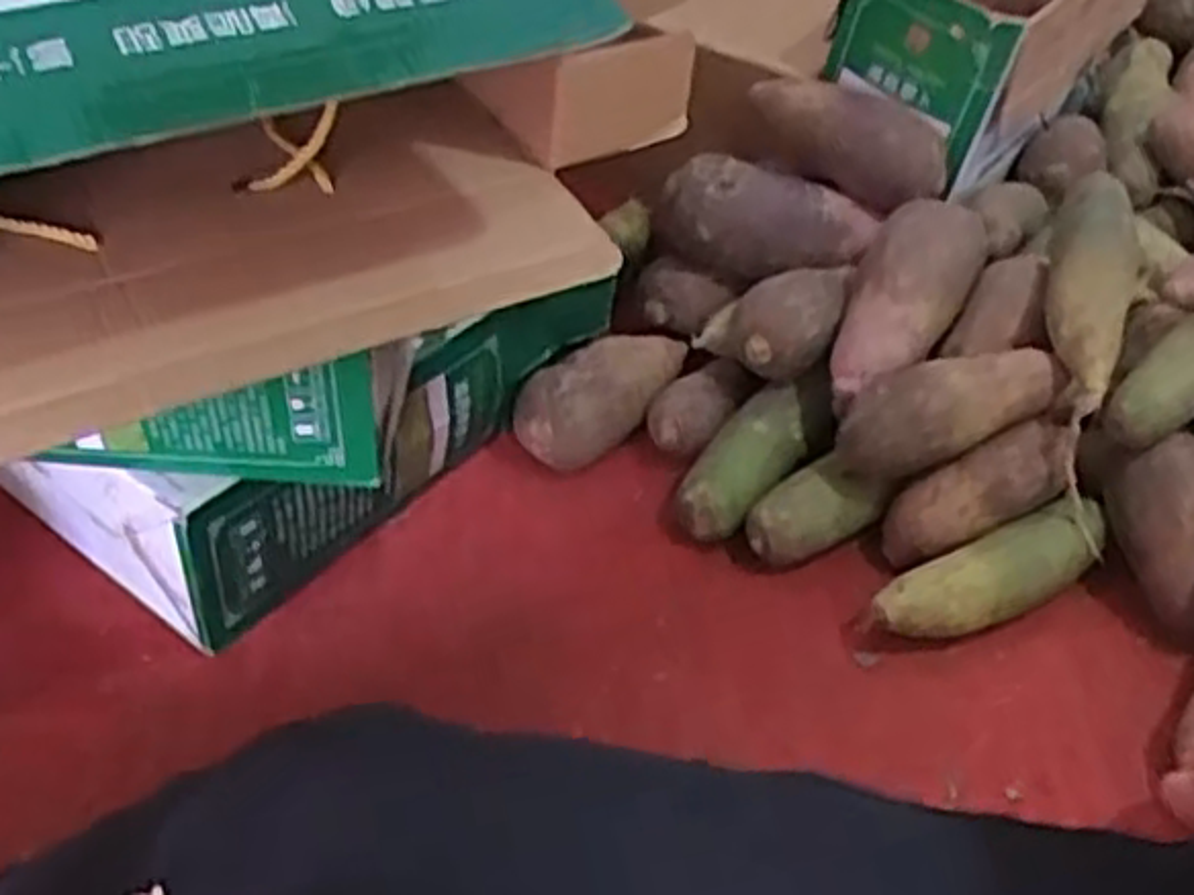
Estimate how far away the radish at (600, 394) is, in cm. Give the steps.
Endpoints: (524, 450), (683, 341)
Physical size: about 14.1 cm
Apparent size = sqrt((683 - 524)^2 + (450 - 341)^2) = 193 px
Focal length: about 1220 px
Distance = focal length * physical size / apparent size = 1220 * 14.1 / 193 = 89.1 cm
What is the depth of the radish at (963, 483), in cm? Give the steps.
Endpoints: (881, 544), (1064, 446)
Physical size: about 13.7 cm
Apparent size = sqrt((1064 - 881)^2 + (544 - 446)^2) = 208 px
Distance = focal length * physical size / apparent size = 1220 * 13.7 / 208 = 80.4 cm
